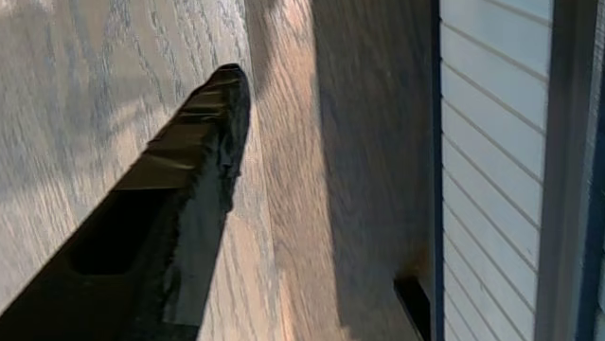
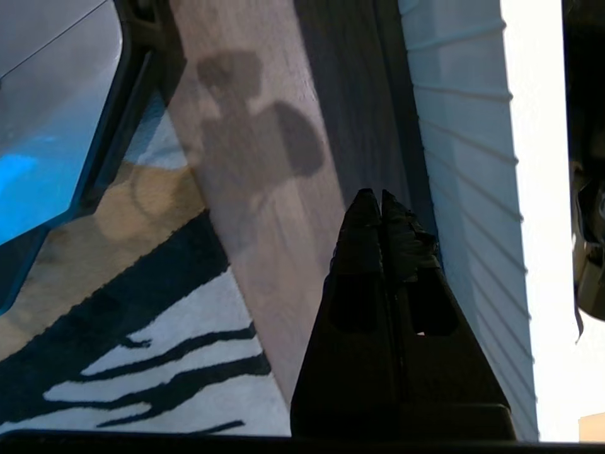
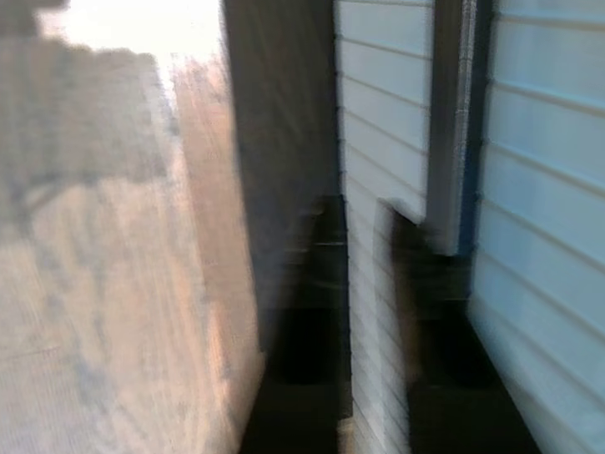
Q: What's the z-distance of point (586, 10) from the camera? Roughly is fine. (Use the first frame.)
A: approximately 16cm
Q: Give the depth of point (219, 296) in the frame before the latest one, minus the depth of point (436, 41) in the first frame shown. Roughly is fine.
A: 29cm
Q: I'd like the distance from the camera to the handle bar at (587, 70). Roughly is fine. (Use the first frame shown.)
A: approximately 16cm
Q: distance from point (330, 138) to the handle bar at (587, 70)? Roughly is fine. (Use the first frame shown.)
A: approximately 30cm
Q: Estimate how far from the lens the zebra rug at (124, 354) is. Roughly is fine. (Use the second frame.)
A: approximately 65cm
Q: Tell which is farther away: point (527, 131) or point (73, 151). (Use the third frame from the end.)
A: point (73, 151)
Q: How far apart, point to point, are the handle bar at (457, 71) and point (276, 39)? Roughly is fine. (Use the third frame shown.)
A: approximately 27cm
